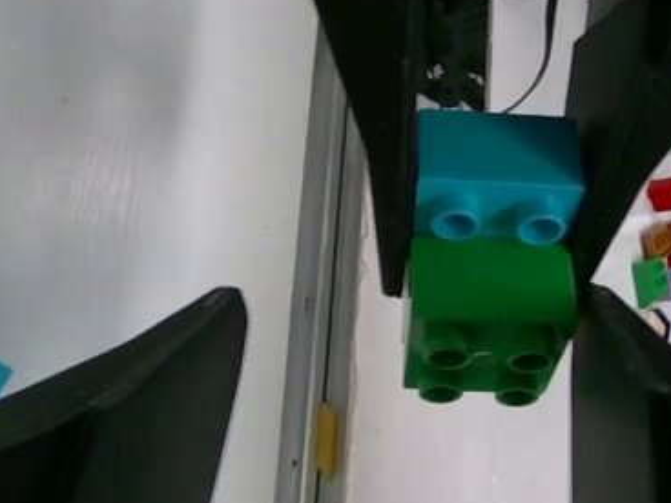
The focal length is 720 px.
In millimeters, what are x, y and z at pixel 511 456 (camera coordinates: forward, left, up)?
(521, -130, -151)

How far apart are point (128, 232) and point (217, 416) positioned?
22.3cm

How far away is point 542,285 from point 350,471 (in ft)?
0.983

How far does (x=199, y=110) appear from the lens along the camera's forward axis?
0.369 meters

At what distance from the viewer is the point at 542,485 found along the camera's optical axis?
0.546 metres

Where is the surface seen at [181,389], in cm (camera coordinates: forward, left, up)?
(11.0, 2.3, -2.1)

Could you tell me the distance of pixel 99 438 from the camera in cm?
8.5

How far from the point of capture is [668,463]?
7.9cm

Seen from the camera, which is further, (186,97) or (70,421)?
(186,97)

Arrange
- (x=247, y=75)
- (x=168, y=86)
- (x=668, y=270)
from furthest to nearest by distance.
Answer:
(x=668, y=270) → (x=247, y=75) → (x=168, y=86)

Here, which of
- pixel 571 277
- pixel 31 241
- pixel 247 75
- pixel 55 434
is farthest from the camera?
pixel 247 75

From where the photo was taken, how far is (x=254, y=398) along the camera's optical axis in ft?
1.230

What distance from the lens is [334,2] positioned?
0.103m

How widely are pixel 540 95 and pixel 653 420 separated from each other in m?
0.557

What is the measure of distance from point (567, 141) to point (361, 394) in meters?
0.304

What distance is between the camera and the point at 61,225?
1.034ft

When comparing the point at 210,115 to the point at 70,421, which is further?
the point at 210,115

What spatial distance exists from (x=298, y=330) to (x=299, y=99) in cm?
13.3

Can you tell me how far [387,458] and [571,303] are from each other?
1.045 ft

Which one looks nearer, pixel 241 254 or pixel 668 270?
pixel 241 254

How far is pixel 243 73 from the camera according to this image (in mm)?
390

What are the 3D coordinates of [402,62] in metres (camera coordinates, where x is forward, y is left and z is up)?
(0.111, -0.010, 0.029)

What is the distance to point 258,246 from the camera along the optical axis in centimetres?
38.6
